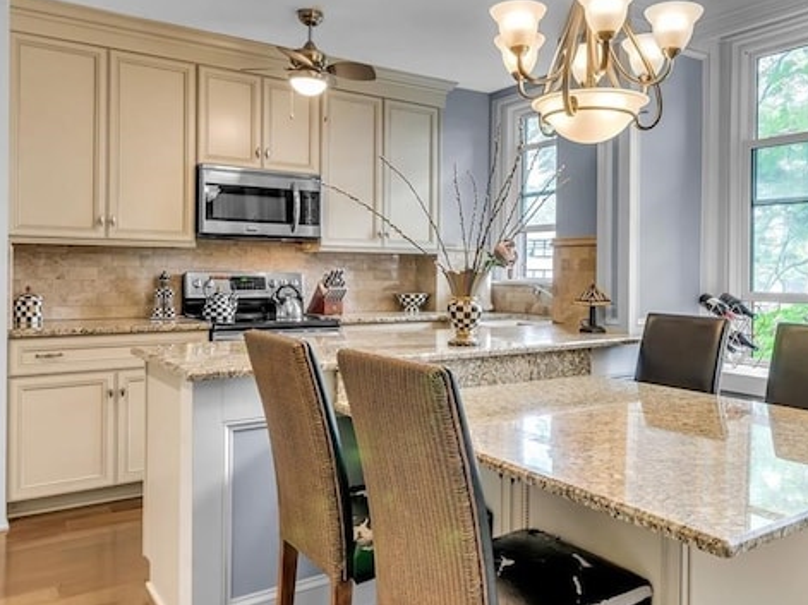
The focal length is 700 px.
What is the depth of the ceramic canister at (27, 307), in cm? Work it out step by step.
Endpoints: (27, 286), (27, 330)
Actual size ≈ 21.8 cm
Apparent size = 330 − 286 = 44 px
Distance = focal length × actual size / apparent size = 700 × 21.8 / 44 = 346.8 cm
